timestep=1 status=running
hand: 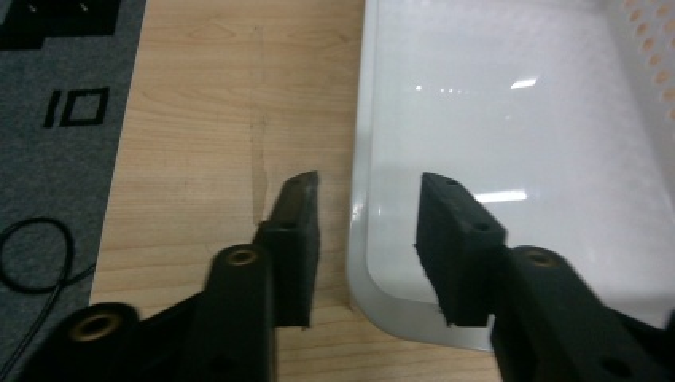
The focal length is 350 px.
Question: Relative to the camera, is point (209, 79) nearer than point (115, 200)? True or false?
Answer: false

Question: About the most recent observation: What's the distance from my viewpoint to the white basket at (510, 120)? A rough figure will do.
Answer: 23 cm

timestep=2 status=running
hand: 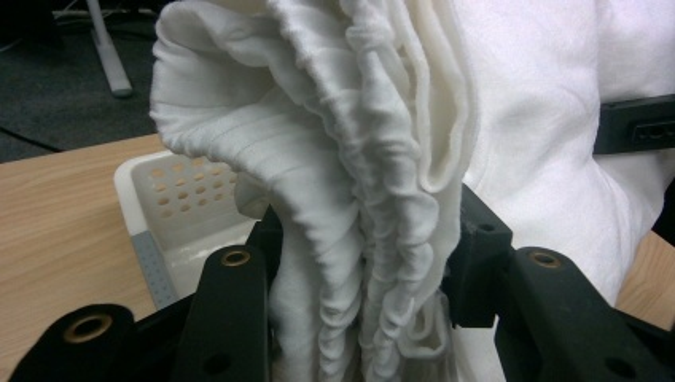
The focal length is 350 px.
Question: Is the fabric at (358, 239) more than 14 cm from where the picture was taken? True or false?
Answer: false

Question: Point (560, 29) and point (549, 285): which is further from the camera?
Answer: point (560, 29)

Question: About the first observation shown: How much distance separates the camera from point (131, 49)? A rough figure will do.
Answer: 98 cm

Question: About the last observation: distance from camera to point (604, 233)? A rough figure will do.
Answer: 13 cm

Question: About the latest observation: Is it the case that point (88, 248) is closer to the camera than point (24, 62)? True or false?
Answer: true

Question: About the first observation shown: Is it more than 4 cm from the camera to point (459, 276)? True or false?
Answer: true

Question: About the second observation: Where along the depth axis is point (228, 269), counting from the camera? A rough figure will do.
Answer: 7 cm

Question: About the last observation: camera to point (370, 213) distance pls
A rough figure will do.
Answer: 7 cm

